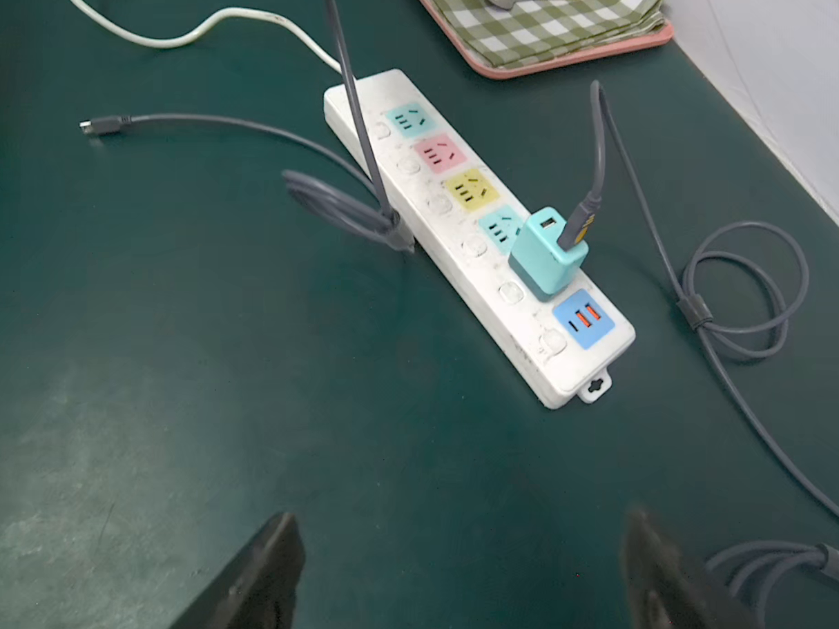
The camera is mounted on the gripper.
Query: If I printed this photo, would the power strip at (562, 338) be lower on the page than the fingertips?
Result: No.
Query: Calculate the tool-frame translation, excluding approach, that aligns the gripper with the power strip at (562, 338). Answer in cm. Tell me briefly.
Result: Move the gripper 6.9 centimetres right and 8.8 centimetres down.
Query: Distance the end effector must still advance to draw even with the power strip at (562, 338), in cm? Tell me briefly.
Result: Something like 20.2 centimetres.
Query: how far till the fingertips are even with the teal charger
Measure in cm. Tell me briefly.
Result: I'd say 22.0 centimetres.
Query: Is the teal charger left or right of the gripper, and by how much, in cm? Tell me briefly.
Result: 5.6 centimetres right to line up with the teal charger.
